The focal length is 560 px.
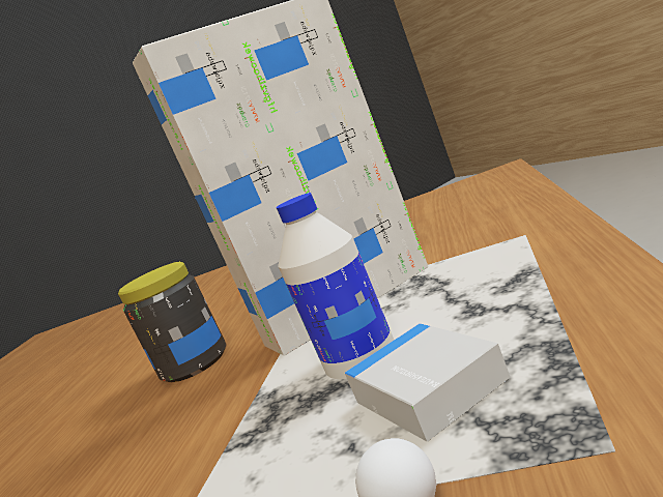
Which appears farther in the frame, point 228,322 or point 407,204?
point 407,204

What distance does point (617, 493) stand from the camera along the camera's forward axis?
245 mm

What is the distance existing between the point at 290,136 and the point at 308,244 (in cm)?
15.6

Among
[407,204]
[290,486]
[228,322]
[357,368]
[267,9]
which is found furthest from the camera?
[407,204]

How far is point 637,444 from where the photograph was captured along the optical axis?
0.266 metres

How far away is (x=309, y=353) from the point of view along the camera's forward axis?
521 millimetres

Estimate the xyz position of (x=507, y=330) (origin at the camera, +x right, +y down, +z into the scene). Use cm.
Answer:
(13.1, 6.1, 41.6)

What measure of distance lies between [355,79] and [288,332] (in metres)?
0.264

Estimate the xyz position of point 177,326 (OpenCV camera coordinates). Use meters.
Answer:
(-0.157, 0.080, 0.570)

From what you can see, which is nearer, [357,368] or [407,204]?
[357,368]

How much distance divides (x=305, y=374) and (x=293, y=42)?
31.1 centimetres

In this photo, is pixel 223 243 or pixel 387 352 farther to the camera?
pixel 223 243

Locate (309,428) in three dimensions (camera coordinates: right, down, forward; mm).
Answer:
(-16, 128, 396)

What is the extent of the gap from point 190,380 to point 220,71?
31.0 cm

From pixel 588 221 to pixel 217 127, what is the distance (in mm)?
376

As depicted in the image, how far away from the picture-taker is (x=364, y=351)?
17.19 inches

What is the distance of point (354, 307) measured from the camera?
0.430 meters

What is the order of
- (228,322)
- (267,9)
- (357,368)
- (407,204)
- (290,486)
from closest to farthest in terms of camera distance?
(290,486) < (357,368) < (267,9) < (228,322) < (407,204)

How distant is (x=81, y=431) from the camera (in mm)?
565

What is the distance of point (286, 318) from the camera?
1.767ft

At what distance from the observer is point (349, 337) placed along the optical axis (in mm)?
433

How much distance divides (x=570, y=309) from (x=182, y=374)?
38.1cm

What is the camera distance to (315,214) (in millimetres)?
436
